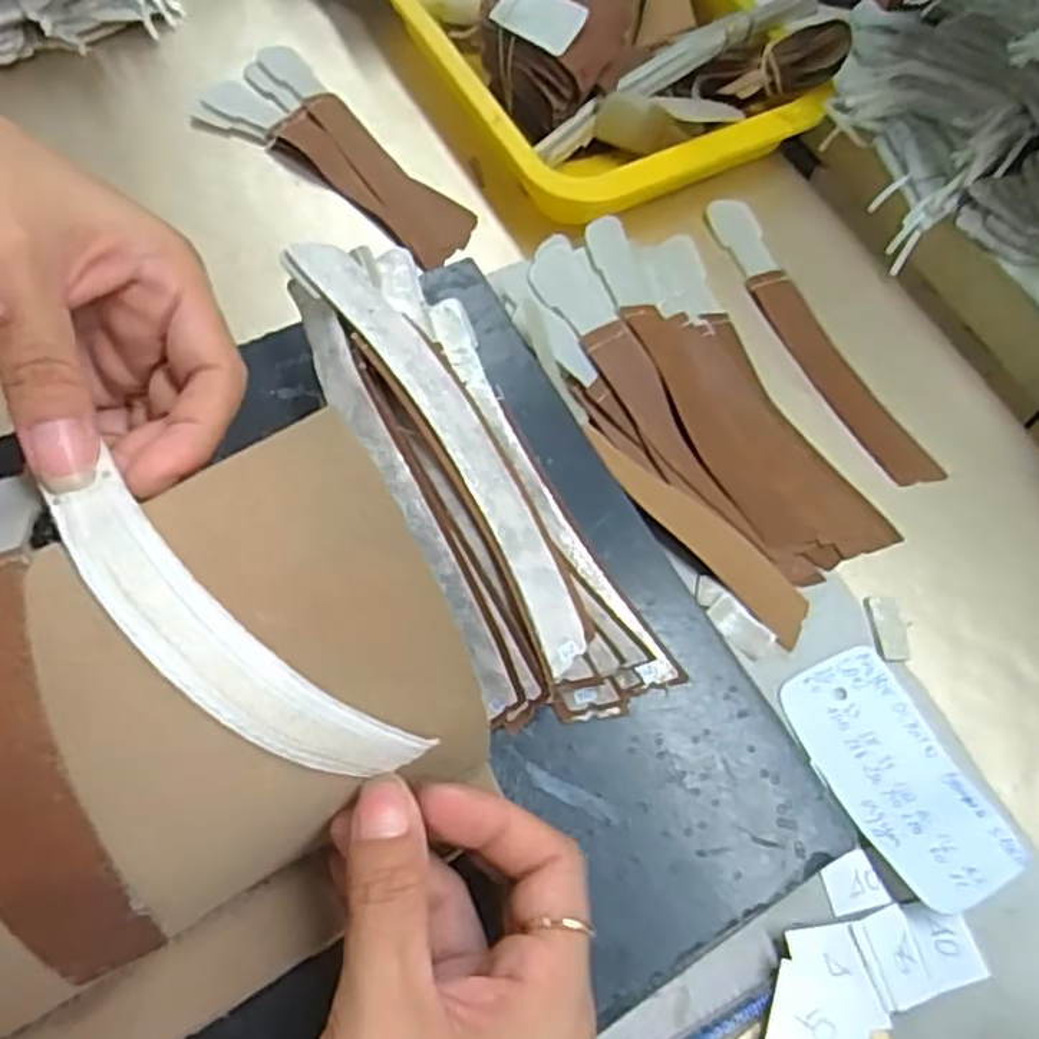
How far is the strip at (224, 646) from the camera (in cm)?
19.4
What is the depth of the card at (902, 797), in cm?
33.0
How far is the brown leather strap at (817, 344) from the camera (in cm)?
43.1
